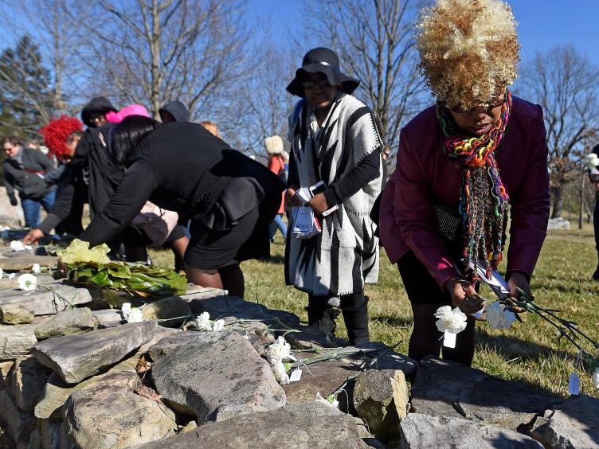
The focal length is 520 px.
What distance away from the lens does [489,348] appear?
346 centimetres

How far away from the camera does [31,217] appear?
920 cm

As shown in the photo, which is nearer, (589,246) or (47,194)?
(47,194)

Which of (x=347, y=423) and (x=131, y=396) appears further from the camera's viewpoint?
(x=131, y=396)

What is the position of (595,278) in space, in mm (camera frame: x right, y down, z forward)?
(3758, 683, 6424)

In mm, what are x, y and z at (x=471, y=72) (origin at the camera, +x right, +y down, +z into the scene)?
(561, -496, 1668)

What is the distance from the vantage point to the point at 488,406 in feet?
5.71

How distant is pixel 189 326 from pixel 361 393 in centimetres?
130

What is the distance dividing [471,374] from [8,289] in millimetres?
3007

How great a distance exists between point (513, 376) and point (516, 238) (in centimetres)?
119

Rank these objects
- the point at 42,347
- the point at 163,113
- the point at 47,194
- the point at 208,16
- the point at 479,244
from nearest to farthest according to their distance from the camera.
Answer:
the point at 479,244 → the point at 42,347 → the point at 163,113 → the point at 47,194 → the point at 208,16

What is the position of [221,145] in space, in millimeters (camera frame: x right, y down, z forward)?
(-523, -537, 3574)

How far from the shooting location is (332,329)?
3392 millimetres

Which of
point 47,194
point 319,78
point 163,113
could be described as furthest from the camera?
point 47,194

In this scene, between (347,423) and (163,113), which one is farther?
(163,113)

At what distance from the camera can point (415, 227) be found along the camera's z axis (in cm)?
209

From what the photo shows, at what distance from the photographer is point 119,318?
286 cm

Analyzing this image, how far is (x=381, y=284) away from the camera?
19.3 feet

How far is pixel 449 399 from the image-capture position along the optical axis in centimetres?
181

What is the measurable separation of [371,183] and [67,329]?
6.02ft

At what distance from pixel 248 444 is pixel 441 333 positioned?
1.18 m

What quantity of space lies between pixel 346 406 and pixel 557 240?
1303 centimetres

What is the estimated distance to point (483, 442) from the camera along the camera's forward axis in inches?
56.6
